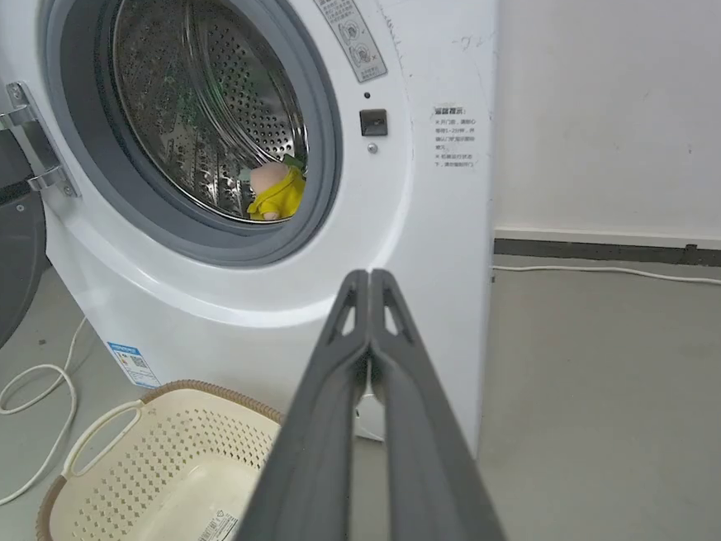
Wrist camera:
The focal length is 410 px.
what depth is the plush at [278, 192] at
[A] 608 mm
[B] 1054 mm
[A] 608 mm
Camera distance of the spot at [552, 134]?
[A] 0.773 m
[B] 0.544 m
[A] 0.773 m
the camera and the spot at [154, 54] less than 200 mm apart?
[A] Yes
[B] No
[B] No
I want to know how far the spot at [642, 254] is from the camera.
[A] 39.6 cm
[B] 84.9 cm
[B] 84.9 cm
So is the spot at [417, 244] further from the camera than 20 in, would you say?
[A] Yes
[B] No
[B] No
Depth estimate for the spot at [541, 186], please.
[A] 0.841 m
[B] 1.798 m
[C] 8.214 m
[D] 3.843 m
[A] 0.841 m
